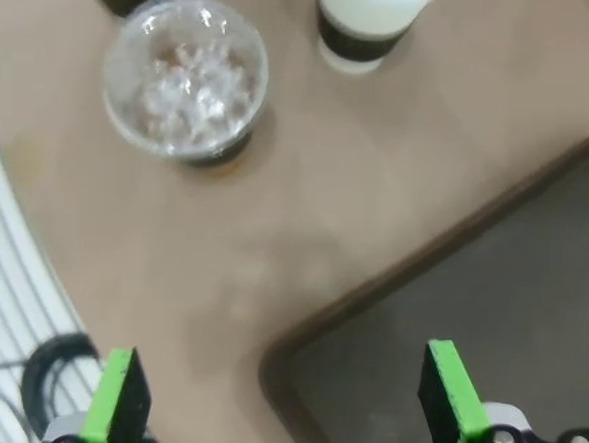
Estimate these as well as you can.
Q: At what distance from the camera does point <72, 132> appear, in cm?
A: Approximately 39.2 cm.
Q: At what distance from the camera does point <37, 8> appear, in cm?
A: Approximately 40.1 cm.
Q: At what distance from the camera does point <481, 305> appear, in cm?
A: Approximately 38.5 cm.
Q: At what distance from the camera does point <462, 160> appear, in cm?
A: Approximately 39.9 cm.
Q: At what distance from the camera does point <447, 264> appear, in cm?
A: Approximately 38.7 cm.
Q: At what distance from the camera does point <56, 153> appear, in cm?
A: Approximately 38.9 cm.
